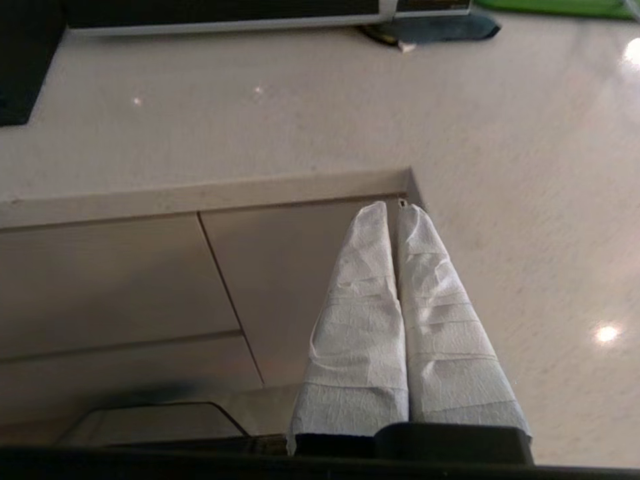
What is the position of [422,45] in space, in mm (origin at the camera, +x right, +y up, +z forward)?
(135, 256, 557)

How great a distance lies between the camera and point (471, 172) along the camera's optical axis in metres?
0.430

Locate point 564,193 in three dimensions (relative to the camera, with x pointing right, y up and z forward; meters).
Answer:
(0.245, 0.047, 0.414)

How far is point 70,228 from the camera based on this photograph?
17.41 inches

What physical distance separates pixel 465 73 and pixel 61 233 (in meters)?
0.491

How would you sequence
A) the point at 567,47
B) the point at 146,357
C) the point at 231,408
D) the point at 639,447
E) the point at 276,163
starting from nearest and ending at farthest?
the point at 639,447 → the point at 276,163 → the point at 567,47 → the point at 146,357 → the point at 231,408

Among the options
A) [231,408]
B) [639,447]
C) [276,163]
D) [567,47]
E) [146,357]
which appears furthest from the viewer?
[231,408]

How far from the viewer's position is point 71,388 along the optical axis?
0.828 metres

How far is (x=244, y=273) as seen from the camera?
550 mm

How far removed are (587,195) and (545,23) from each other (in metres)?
0.327

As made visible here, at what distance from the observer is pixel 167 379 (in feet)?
2.777

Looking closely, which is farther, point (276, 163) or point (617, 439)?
point (276, 163)

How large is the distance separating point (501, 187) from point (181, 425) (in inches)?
28.96

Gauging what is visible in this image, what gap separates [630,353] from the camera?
31.8cm

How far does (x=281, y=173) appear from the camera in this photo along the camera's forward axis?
1.390 feet

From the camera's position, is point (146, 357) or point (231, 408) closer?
point (146, 357)

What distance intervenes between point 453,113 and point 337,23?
0.615ft

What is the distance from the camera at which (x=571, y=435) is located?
28.5 cm

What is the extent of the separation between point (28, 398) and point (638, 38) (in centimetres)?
119.8

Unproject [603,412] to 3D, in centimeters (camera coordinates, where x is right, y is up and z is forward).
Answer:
(20.5, -12.5, 29.5)

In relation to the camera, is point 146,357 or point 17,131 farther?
point 146,357

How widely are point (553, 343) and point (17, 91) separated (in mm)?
590

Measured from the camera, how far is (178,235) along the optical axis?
468 mm
